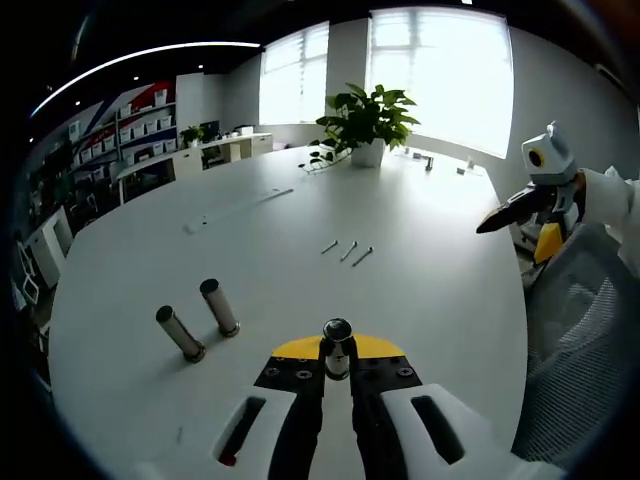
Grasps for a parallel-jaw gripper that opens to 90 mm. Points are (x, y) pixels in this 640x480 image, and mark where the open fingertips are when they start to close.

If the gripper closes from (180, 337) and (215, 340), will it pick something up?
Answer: No

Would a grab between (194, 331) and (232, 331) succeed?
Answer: No

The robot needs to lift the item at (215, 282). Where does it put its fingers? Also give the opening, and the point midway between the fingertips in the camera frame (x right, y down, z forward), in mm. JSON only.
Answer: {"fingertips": [[202, 307], [238, 309]], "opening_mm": 41, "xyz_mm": [-110, 62, 176]}

